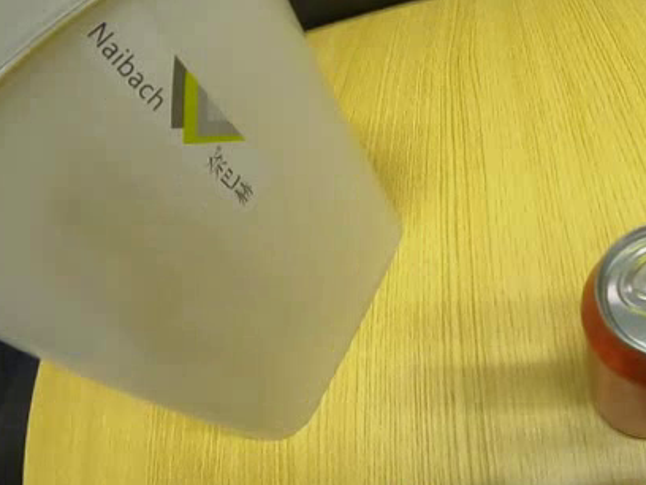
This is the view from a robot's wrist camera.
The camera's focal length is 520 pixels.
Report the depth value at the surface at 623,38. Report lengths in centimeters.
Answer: 35.6 cm.
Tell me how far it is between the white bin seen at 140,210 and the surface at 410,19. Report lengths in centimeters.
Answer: 44.0 cm.
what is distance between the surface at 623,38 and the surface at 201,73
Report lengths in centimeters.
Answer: 36.7 cm.
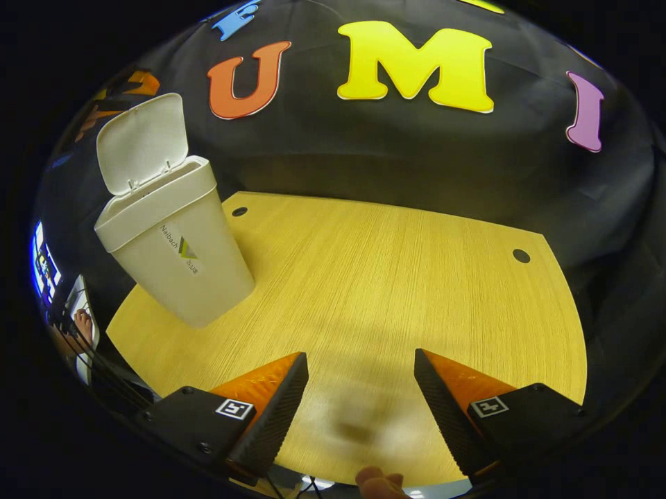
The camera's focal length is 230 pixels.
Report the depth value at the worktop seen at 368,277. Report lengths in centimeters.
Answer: 41.9 cm.
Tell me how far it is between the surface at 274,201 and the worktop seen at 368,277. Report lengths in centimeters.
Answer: 44.9 cm.
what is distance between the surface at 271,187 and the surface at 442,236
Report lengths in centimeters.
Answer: 55.1 cm.
